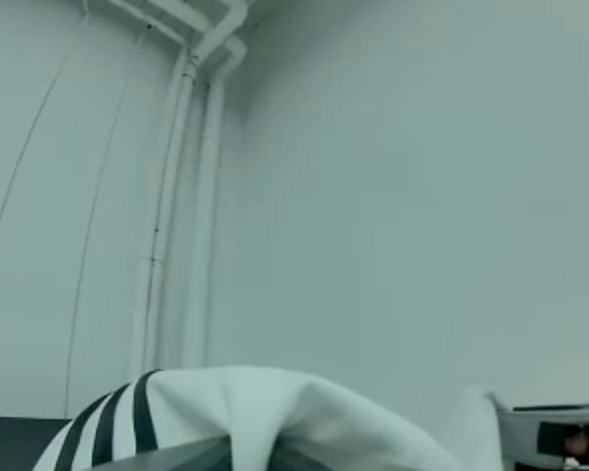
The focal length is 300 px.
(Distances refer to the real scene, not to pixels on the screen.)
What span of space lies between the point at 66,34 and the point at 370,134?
136.9cm

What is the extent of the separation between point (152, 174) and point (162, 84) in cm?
56.7

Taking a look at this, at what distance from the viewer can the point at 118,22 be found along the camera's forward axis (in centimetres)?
125.3

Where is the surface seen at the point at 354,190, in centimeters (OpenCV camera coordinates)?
(21.3, -16.2, 108.7)

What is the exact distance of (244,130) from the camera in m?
1.693

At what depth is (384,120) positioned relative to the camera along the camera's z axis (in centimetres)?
108.6

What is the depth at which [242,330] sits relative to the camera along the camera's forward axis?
1.245m

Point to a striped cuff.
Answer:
[110,426]

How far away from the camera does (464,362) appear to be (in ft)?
2.254

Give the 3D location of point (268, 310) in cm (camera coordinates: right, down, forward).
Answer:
(-10.2, 30.1, 118.3)

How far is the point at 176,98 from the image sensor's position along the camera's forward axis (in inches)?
51.44

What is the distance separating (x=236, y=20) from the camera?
1300 mm

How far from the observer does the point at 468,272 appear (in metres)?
0.757

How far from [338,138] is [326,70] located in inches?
16.73

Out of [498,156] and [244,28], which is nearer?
[498,156]

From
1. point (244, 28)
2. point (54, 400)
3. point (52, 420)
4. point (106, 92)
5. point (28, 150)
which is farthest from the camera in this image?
point (244, 28)

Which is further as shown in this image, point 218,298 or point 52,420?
point 218,298

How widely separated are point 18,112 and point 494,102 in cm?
157.0
